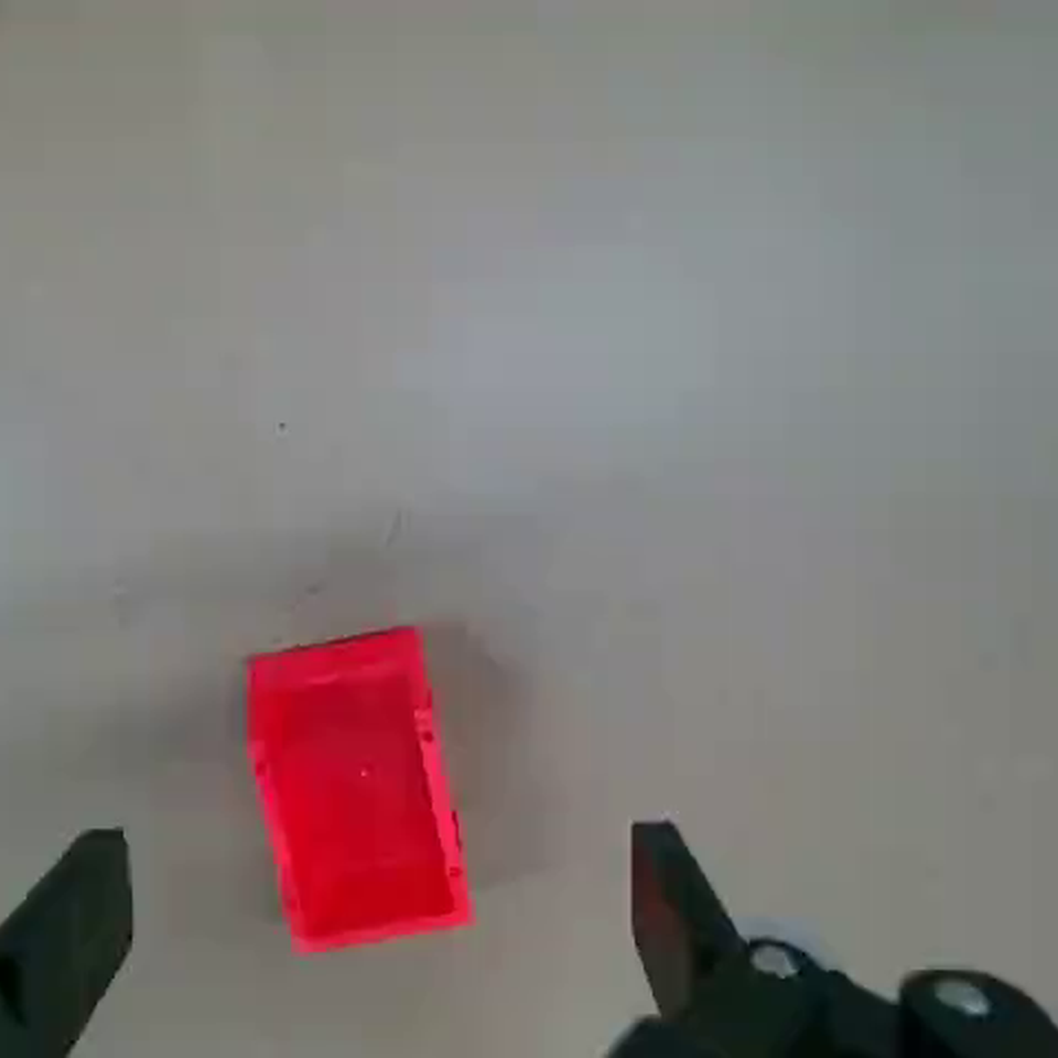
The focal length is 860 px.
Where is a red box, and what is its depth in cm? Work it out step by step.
Location: (340, 721)
Edge pixels: (324, 645), (384, 938)
Size in pixels = sqrt((384 - 324)^2 + (938 - 645)^2) = 299 px
Real size: about 19.3 cm
Depth = focal length * real size / size in pixels = 860 * 19.3 / 299 = 55.5 cm
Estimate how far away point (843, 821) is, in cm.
58.9
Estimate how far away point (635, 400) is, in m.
0.553
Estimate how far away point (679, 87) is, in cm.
52.6
